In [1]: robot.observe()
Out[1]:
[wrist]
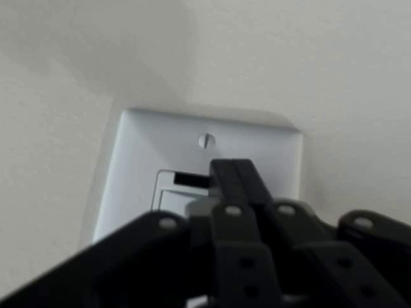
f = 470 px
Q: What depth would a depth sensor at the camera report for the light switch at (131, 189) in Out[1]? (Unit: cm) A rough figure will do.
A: From where the picture was taken, the light switch at (131, 189) in Out[1] is about 19 centimetres away.
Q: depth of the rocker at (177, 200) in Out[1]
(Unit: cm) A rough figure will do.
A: Along the camera's viewing axis, the rocker at (177, 200) in Out[1] is 19 centimetres out.
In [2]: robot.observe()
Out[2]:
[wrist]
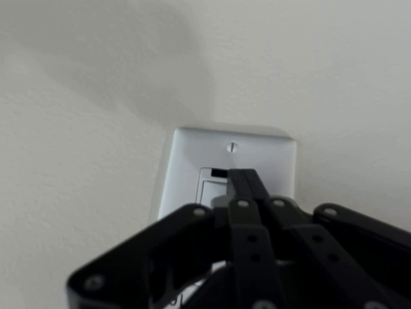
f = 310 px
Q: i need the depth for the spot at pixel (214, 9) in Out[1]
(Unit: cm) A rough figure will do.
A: The spot at pixel (214, 9) in Out[1] lies at roughly 22 centimetres from the camera.
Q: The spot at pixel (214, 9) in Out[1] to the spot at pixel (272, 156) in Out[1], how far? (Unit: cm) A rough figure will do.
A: The distance of the spot at pixel (214, 9) in Out[1] from the spot at pixel (272, 156) in Out[1] is about 8 centimetres.
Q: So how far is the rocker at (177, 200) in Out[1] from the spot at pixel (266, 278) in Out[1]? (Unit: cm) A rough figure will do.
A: The 3D distance between the rocker at (177, 200) in Out[1] and the spot at pixel (266, 278) in Out[1] comes to 9 centimetres.
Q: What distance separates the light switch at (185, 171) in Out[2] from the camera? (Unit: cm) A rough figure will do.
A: From the lens, the light switch at (185, 171) in Out[2] is about 19 centimetres away.
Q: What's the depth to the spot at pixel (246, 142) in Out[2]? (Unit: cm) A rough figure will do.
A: From the lens, the spot at pixel (246, 142) in Out[2] is about 20 centimetres away.
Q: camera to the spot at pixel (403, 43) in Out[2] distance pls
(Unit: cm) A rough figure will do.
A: The spot at pixel (403, 43) in Out[2] appears at a camera distance of 22 centimetres.
